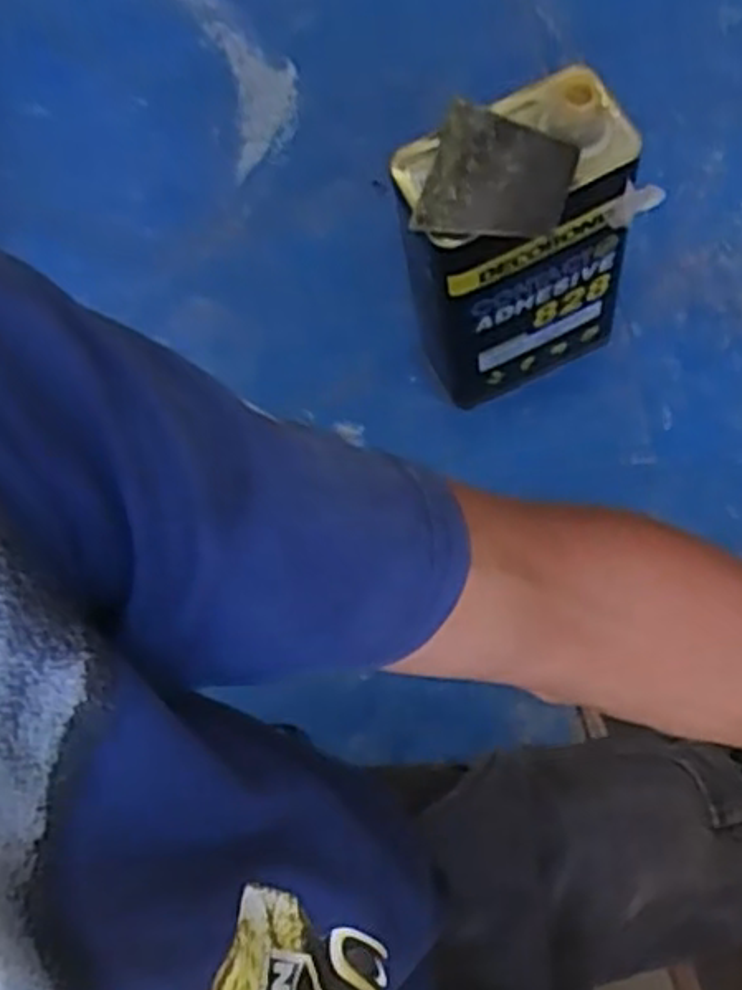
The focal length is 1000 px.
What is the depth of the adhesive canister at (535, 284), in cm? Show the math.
Endpoints: (408, 270), (641, 153)
Real span ~ 20.7 cm
Span in the image = sqrt((641 - 408)**2 + (270 - 153)**2) = 261 px
Distance = focal length * real span / span in the image = 1000 * 20.7 / 261 = 79.3 cm
